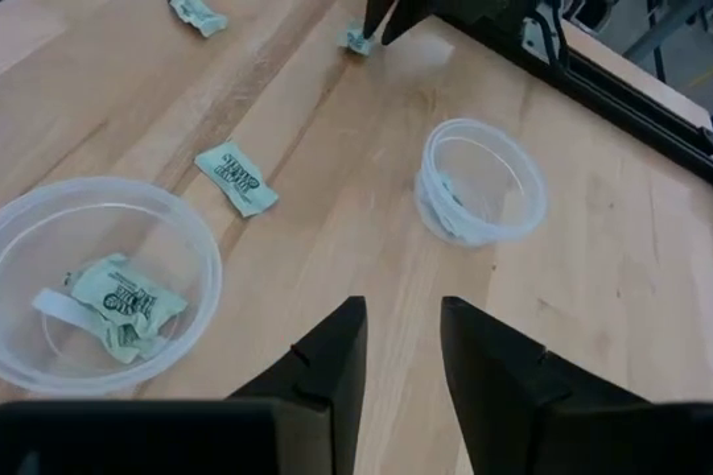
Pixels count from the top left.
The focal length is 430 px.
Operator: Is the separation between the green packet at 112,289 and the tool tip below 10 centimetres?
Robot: No.
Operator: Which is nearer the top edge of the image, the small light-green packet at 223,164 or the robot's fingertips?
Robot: The small light-green packet at 223,164 is nearer the top of the image than the robot's fingertips.
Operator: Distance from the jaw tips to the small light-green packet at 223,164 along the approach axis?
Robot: 20.6 centimetres more.
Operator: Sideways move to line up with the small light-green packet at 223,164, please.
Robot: Something like 10.8 centimetres to the left.
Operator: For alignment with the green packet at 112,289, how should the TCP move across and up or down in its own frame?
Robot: Go 14.6 centimetres to the left and 5.0 centimetres down.
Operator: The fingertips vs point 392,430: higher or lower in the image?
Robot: The fingertips are higher in the image.
